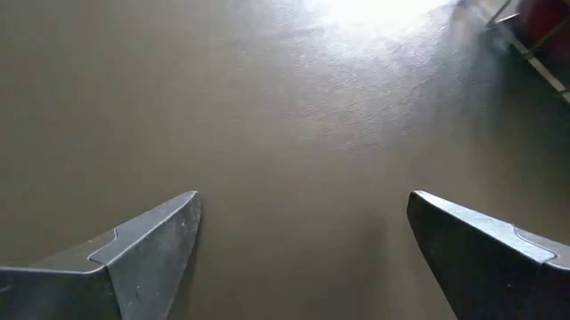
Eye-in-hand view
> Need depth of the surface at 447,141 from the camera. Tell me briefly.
Close to 13.6 cm.
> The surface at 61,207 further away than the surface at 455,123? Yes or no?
no
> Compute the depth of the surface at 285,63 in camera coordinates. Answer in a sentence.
I'd say 14.4 cm.
